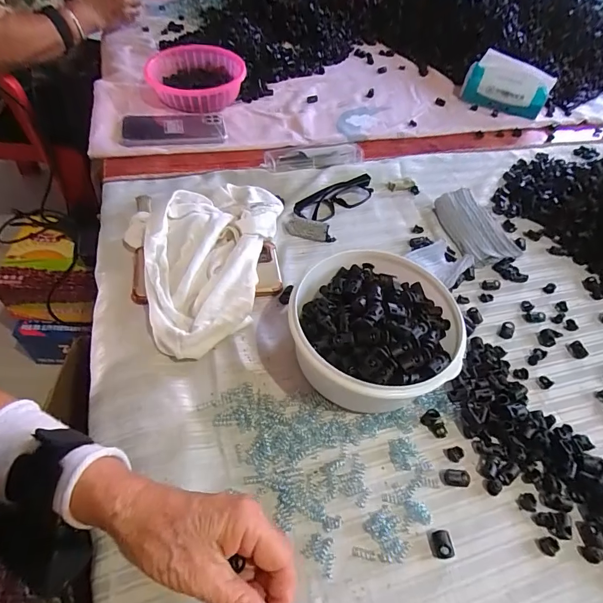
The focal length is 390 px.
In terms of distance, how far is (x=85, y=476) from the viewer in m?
0.25

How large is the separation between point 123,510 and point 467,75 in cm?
97.7

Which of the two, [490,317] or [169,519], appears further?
[490,317]

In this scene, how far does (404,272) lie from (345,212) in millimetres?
191

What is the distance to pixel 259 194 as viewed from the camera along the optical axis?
1.714ft

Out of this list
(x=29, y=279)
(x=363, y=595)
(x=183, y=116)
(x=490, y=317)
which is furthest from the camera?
(x=29, y=279)

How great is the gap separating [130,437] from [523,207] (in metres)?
0.61

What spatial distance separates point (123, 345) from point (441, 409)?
0.33 meters

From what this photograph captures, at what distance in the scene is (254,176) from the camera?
1.985ft

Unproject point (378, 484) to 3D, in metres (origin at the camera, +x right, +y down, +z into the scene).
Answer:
(0.067, 0.160, 0.342)

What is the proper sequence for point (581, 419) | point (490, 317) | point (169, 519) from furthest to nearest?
point (490, 317), point (581, 419), point (169, 519)

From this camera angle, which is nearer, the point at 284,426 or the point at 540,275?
the point at 284,426

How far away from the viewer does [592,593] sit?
0.31 m

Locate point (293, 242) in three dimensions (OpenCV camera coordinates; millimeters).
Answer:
(-11, -79, 526)

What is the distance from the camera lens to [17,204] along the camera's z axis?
37.85 inches

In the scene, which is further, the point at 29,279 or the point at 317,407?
the point at 29,279

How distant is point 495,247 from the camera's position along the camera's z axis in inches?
20.91

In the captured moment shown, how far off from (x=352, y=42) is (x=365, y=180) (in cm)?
73.8

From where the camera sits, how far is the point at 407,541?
1.040 ft

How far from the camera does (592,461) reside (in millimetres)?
356

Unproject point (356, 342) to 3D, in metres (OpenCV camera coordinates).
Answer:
(0.049, 0.036, 0.347)

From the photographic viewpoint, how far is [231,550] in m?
0.25

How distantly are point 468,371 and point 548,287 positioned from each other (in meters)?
0.19
